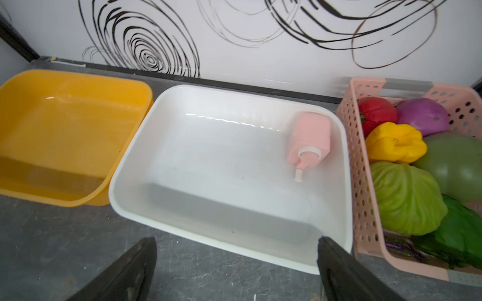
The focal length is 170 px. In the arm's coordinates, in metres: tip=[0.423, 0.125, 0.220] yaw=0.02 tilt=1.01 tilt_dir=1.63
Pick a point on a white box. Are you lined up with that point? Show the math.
White box: at (114, 192)
Spot straight below the gripper: (242, 252)
Offset right in the image ≈ -0.192 m
Offset up in the image ≈ 0.071 m
Image right, in the arm's axes = (cos(yaw), sin(yaw)) = (cos(0.02), sin(0.02)) = (1.000, 0.020)
Image up, in the arm's axes = (-sin(yaw), cos(yaw)) = (-0.020, 1.000)
Move = offset right × image right + offset up × image up = -0.192 × (1.000, 0.020) + 0.071 × (-0.020, 1.000) = (-0.193, 0.067) m
Target = tip + move = (0.423, 0.125) + (-0.193, 0.067) = (0.230, 0.192) m
Length of the move = √((-0.193)² + 0.067²) = 0.204 m
Lined up (within 0.02 m)? 0.204 ≥ 0.02, so no
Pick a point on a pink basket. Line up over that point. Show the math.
Pink basket: at (365, 208)
Spot straight below the gripper: (242, 252)
Offset right in the image ≈ 0.174 m
Offset up in the image ≈ 0.053 m
Image right, in the arm's axes = (cos(yaw), sin(yaw)) = (cos(0.02), sin(0.02)) = (1.000, 0.020)
Image up, in the arm's axes = (-sin(yaw), cos(yaw)) = (-0.020, 1.000)
Move = offset right × image right + offset up × image up = 0.174 × (1.000, 0.020) + 0.053 × (-0.020, 1.000) = (0.173, 0.056) m
Target = tip + move = (0.423, 0.125) + (0.173, 0.056) = (0.596, 0.181) m
Length of the move = √(0.173² + 0.056²) = 0.182 m
Lined up already (within 0.02 m)? 0.182 ≥ 0.02, so no
